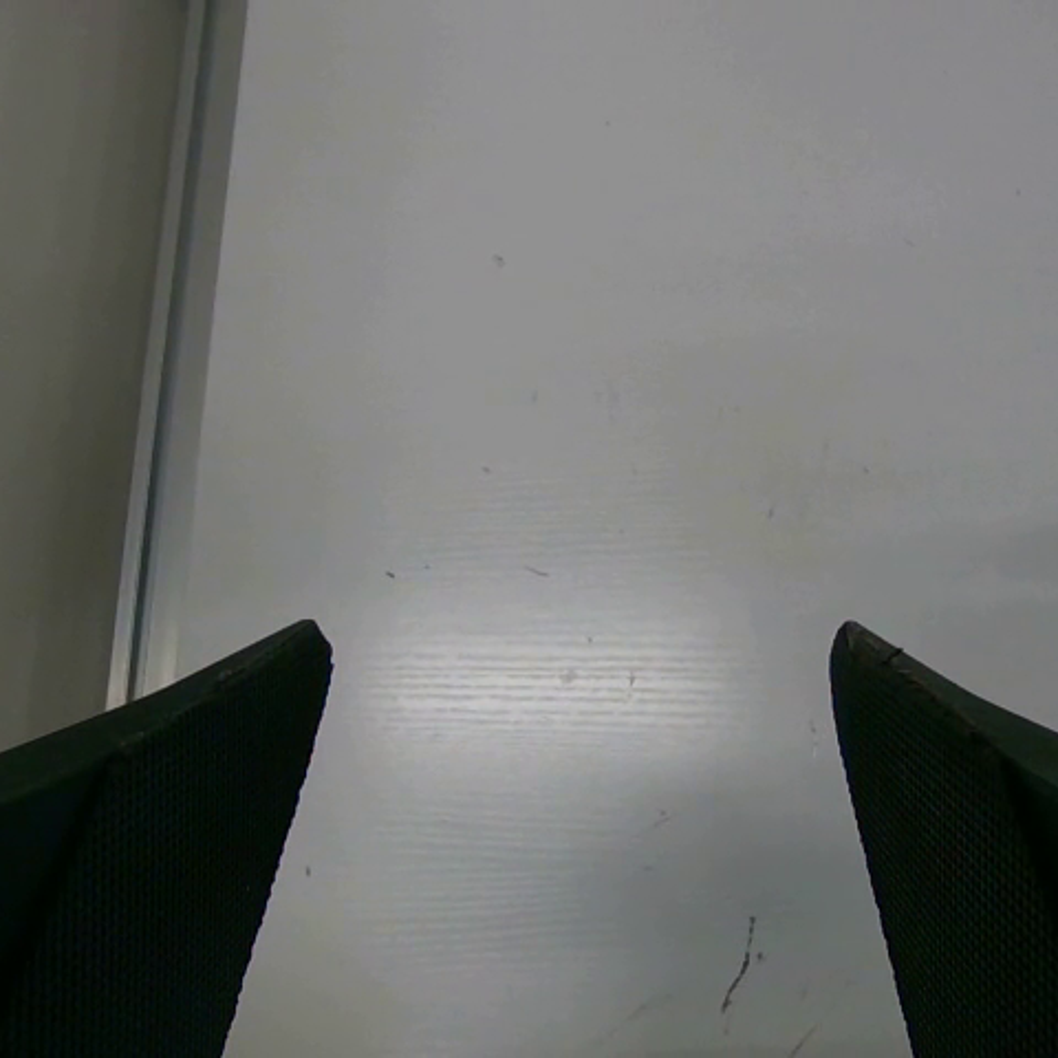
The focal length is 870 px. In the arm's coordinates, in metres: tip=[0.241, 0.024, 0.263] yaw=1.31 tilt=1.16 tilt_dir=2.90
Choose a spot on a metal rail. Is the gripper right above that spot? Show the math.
Metal rail: at (164, 331)
Where the gripper would land: (627, 725)
Gap right in the image ~ -0.262 m
Gap up in the image ~ 0.217 m
Image right, in the arm's axes = (cos(yaw), sin(yaw)) = (cos(1.31), sin(1.31)) = (0.258, 0.966)
Image up, in the arm's axes = (-sin(yaw), cos(yaw)) = (-0.966, 0.258)
Move = gap right * image right + gap up * image up = -0.262 * (0.258, 0.966) + 0.217 * (-0.966, 0.258) = (-0.277, -0.197) m
Target = tip + move = (0.241, 0.024) + (-0.277, -0.197) = (-0.036, -0.173) m
Distance to move = sqrt((-0.277)**2 + (-0.197)**2) = 0.340 m
Lined up (within 0.02 m)? 0.340 >= 0.02, so no
